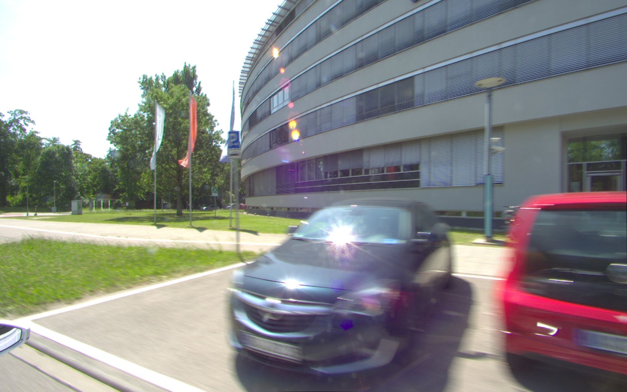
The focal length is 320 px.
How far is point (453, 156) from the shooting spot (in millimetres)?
16644

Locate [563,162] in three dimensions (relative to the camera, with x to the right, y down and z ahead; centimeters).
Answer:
(1122, -171, 1439)

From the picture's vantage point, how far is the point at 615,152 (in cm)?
1383

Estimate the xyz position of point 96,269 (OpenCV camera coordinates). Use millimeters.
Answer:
(-4316, 1295, 6371)

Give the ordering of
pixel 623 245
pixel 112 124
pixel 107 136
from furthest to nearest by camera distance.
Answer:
pixel 112 124
pixel 107 136
pixel 623 245

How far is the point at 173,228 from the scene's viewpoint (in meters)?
16.2

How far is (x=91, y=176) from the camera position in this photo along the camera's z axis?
233 feet

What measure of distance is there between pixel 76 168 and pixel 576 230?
255 ft

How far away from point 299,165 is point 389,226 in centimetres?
2247

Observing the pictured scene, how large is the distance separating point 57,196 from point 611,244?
78344 millimetres

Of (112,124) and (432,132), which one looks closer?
(432,132)

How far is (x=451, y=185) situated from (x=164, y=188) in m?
30.4

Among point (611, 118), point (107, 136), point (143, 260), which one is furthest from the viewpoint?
point (107, 136)

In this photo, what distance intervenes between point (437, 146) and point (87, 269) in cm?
1618

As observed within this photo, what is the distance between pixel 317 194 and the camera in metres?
25.1

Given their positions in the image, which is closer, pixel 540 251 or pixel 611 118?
pixel 540 251

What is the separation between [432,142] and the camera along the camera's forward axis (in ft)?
57.4

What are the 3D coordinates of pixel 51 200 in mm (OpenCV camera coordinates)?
(-49755, -364, 60706)

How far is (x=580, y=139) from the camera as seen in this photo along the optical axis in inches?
578

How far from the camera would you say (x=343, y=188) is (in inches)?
896

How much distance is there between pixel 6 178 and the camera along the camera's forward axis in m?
58.3

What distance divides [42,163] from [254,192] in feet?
164
